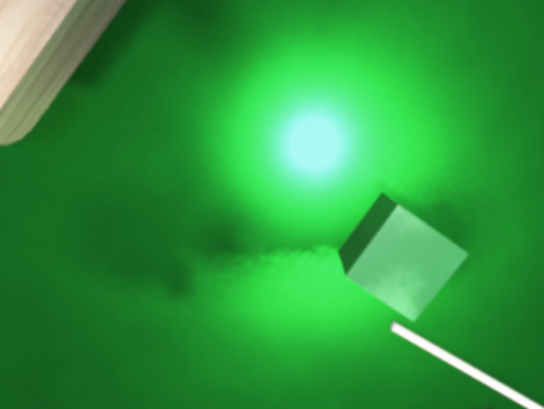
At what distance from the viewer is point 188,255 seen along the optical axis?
0.188m

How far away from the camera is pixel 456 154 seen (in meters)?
0.174

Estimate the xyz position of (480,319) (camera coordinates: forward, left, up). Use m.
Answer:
(0.185, -0.092, -0.051)

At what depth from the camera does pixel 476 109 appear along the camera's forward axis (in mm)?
171

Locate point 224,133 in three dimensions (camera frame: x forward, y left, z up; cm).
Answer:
(17.8, 1.8, 2.7)

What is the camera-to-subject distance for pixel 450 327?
0.612 feet

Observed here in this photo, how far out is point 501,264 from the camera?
0.180 metres

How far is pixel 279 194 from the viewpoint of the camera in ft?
0.593

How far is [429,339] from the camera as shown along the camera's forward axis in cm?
18.8

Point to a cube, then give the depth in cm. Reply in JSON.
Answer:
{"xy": [399, 257], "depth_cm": 15.1}

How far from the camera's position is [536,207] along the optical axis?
0.576 feet
